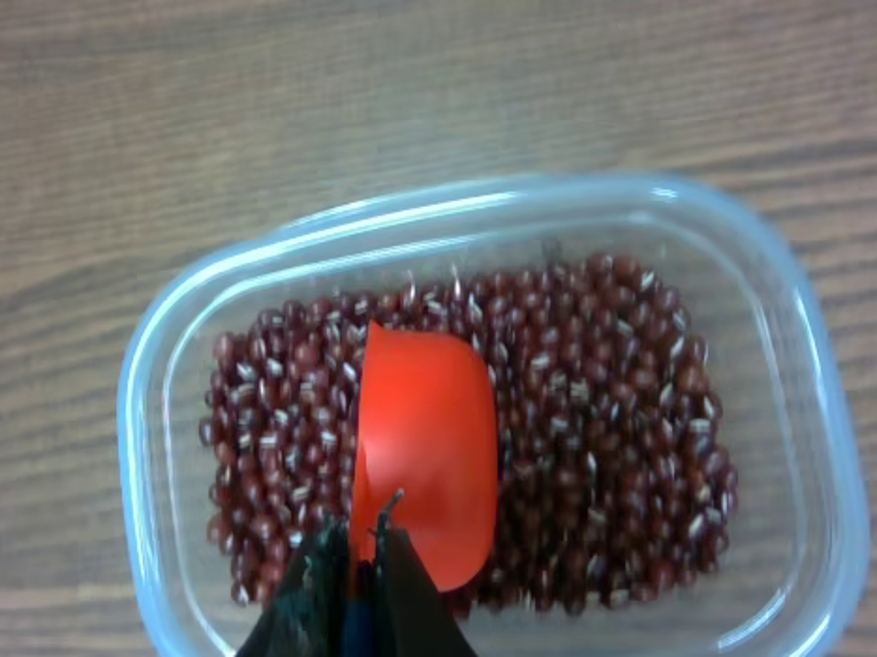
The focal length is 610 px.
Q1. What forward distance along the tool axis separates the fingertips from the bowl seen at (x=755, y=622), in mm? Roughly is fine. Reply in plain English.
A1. For the fingertips to be even with the bowl seen at (x=755, y=622), the arm must advance 60 mm.

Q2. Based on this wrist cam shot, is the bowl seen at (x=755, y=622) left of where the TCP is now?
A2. nope

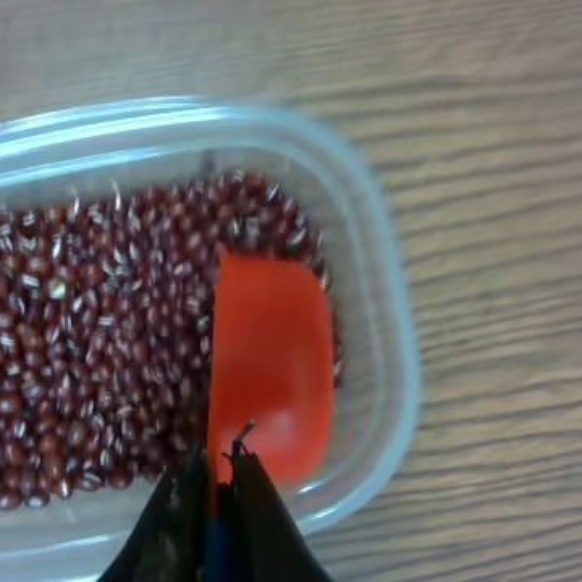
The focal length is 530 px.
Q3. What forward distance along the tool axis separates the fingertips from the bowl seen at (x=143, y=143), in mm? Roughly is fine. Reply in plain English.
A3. For the fingertips to be even with the bowl seen at (x=143, y=143), the arm must advance 136 mm.

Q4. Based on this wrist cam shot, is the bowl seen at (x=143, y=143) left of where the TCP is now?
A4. yep

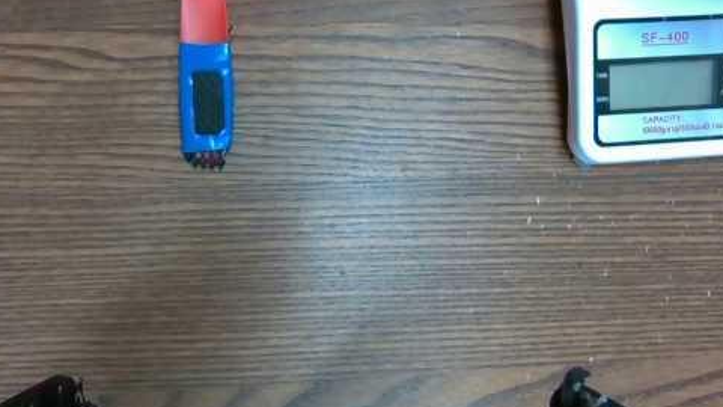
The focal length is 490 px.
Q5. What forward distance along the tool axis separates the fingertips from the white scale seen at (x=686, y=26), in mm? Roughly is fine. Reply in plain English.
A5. For the fingertips to be even with the white scale seen at (x=686, y=26), the arm must advance 166 mm.

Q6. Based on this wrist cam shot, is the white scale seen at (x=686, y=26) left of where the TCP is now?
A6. nope

